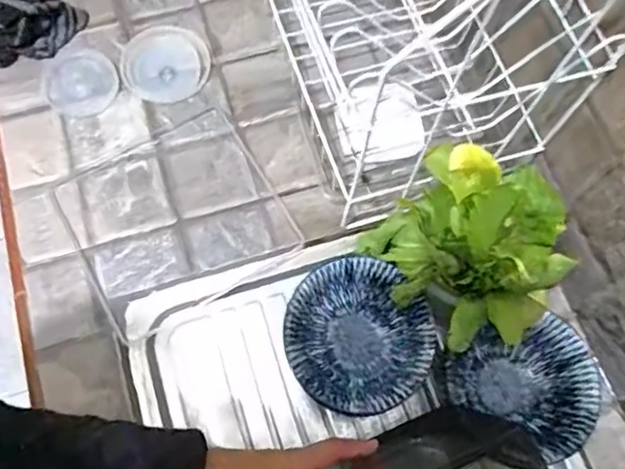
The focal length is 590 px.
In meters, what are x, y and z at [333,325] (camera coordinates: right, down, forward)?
(0.022, 0.098, 0.632)

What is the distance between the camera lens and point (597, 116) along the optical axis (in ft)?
1.805

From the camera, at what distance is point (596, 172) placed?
57.5 cm

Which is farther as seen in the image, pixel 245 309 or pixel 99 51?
pixel 99 51

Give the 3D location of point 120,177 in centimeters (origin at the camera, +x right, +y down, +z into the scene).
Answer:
(-22.8, -6.7, 70.1)

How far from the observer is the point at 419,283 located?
0.544 m

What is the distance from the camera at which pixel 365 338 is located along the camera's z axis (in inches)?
24.75

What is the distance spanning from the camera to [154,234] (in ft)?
2.218

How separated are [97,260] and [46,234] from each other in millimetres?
67

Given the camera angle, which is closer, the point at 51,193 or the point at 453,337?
the point at 453,337

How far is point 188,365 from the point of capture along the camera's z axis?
0.628 metres

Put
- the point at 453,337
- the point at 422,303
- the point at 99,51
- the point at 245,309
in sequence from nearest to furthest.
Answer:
1. the point at 453,337
2. the point at 422,303
3. the point at 245,309
4. the point at 99,51

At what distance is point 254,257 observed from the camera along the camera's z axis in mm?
675

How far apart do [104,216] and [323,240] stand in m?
0.253

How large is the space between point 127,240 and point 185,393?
0.186 meters

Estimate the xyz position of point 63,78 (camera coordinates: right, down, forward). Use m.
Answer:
(-0.313, -0.196, 0.740)

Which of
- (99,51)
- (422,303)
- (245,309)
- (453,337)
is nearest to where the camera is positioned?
(453,337)

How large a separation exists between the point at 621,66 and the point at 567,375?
0.302m

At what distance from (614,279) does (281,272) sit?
348 millimetres

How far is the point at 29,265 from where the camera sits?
0.655m

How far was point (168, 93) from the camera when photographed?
736 mm

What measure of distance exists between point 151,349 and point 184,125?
0.893 ft

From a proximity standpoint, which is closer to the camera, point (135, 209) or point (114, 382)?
point (114, 382)
